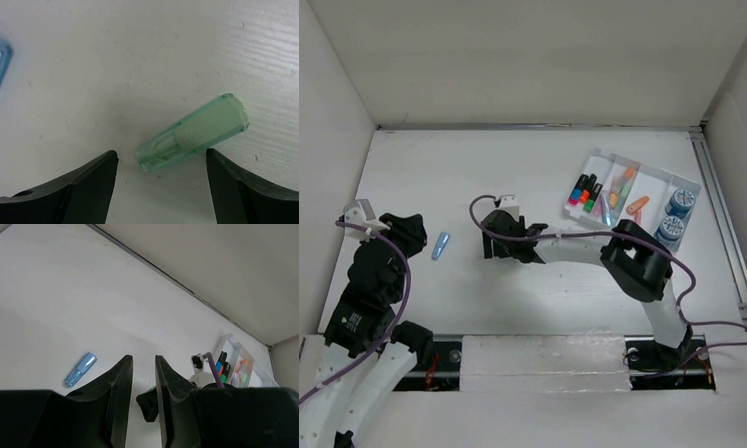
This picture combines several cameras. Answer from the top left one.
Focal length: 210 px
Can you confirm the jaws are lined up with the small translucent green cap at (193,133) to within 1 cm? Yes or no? No
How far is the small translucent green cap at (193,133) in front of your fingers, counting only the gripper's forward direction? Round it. 0.01 m
